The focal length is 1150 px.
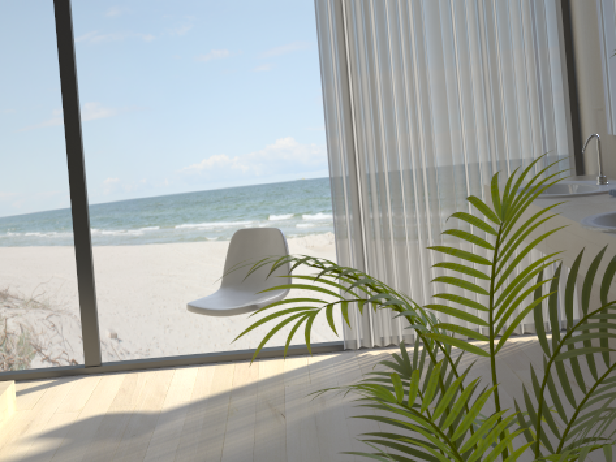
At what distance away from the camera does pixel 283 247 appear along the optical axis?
5314mm

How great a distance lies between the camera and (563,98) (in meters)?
5.55

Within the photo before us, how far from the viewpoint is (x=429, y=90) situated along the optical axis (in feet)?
18.1

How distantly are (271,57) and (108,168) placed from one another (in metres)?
2.70

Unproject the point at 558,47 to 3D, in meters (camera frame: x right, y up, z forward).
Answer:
(1.21, 0.89, 5.53)

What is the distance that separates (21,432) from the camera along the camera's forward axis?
15.8 ft

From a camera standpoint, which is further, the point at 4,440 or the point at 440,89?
the point at 440,89

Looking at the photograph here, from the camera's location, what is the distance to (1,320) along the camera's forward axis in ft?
51.0

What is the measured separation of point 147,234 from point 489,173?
35.4 ft

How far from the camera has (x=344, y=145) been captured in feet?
18.3

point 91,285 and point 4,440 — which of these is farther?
point 91,285

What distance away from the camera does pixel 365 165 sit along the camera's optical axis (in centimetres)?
555

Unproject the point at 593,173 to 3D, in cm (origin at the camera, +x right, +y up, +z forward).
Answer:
(137, 28, 554)

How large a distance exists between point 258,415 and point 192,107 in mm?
11398

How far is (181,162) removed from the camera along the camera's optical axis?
15876 mm

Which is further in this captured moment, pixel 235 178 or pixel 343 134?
pixel 235 178

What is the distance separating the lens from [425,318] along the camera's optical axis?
2119 mm

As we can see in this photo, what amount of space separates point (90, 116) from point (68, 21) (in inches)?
403

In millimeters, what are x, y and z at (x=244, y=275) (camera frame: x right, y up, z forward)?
(-297, -202, 5422)

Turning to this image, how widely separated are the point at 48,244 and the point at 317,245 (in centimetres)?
364

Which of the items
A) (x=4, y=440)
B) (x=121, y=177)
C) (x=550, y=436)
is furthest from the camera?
(x=121, y=177)

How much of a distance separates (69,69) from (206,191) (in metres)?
10.4

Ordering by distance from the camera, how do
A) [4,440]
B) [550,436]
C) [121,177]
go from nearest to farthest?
[550,436], [4,440], [121,177]
